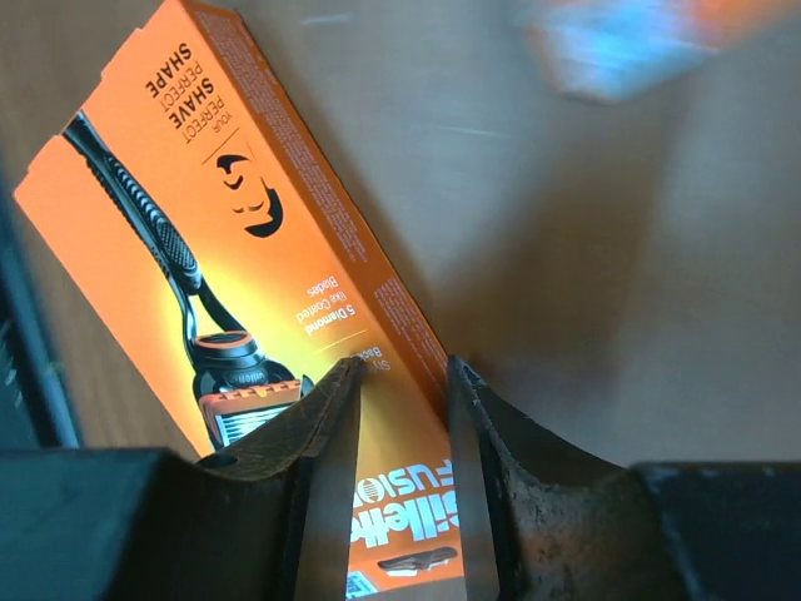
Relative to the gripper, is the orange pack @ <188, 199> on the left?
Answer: yep
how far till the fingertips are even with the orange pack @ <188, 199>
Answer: The approach depth from the fingertips to the orange pack @ <188, 199> is about 0.032 m.
